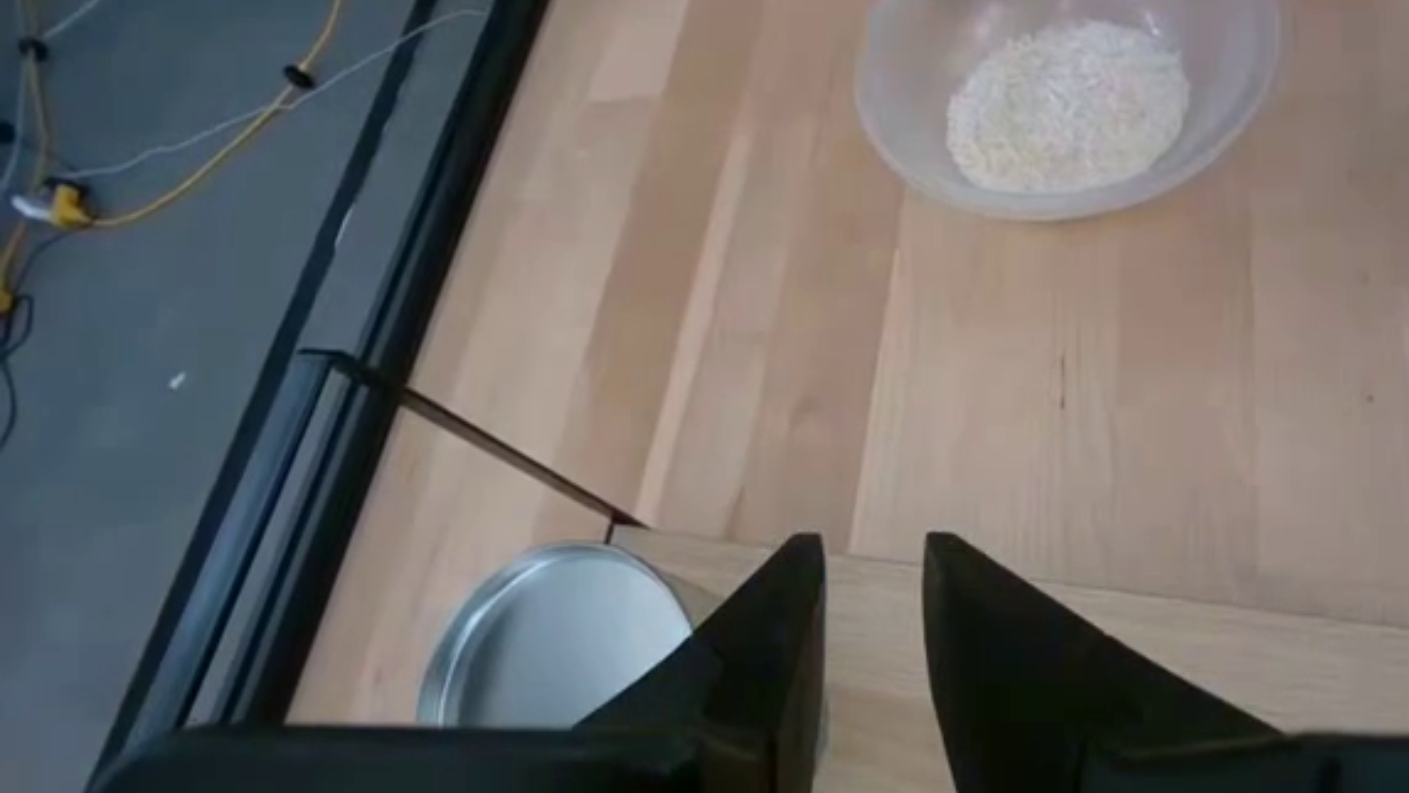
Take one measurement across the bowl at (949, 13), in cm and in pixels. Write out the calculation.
True size ≈ 15.0 cm
Edges: (855, 96), (1262, 96)
Apparent size = 1262 - 855 = 407 px
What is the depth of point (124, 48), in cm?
249.7
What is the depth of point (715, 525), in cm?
32.7
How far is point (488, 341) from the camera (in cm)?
40.2
